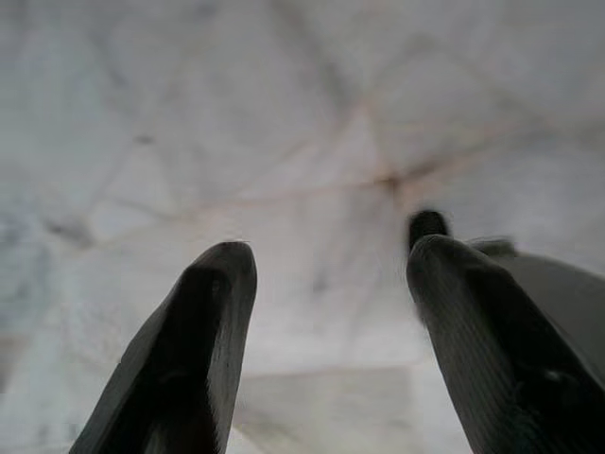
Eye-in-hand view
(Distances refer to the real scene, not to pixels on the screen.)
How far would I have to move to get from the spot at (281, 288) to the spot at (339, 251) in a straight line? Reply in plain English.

Looks like 4.9 inches.

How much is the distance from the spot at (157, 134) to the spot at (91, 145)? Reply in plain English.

I'd say 5.9 inches.

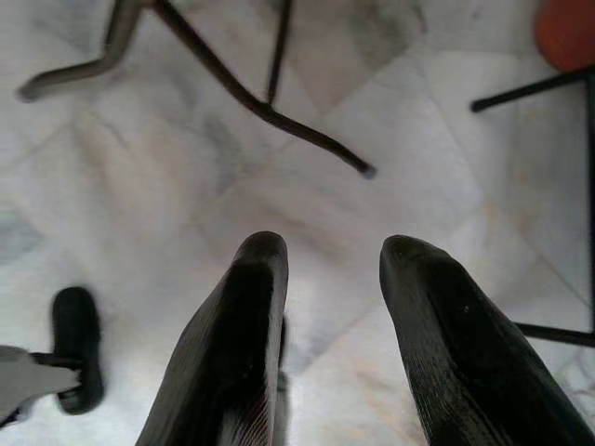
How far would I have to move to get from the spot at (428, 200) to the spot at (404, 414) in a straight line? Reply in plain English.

Looks like 15.3 inches.

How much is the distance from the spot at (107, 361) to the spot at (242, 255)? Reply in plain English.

I'd say 25.6 inches.

